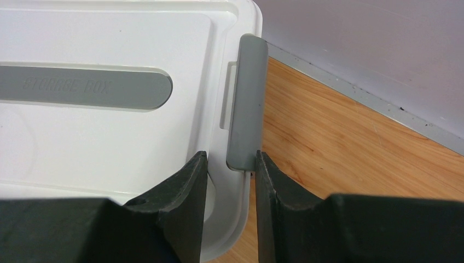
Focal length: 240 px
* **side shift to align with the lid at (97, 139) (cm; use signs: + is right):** -8.5
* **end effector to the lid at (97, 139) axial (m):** 0.016
